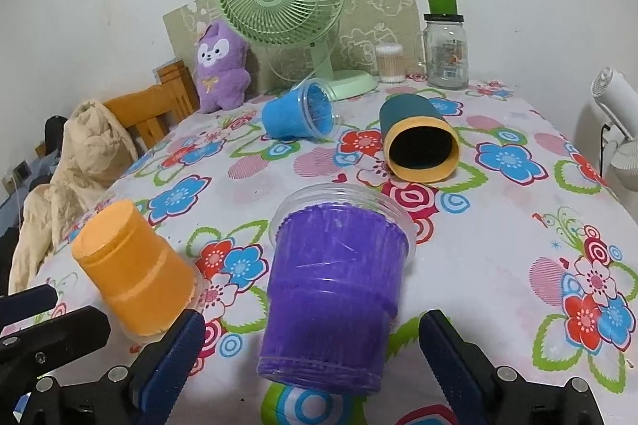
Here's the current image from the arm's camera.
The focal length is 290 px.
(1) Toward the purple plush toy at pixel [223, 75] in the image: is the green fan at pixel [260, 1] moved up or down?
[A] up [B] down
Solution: B
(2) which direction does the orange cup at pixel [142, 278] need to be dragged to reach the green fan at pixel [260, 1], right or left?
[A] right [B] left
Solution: A
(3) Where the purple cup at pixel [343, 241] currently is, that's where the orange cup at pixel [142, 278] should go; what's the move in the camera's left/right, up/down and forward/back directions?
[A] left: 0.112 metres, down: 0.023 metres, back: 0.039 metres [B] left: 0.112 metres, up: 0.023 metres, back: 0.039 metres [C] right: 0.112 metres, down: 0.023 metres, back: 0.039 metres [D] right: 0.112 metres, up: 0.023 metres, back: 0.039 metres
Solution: D
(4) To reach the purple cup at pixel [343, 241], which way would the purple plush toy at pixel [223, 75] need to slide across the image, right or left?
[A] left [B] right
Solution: B
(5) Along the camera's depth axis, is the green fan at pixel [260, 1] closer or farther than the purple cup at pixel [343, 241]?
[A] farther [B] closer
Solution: A
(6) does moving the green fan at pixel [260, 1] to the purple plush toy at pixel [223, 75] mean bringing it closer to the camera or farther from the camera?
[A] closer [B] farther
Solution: B
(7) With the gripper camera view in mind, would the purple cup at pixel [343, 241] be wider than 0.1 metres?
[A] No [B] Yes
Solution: A
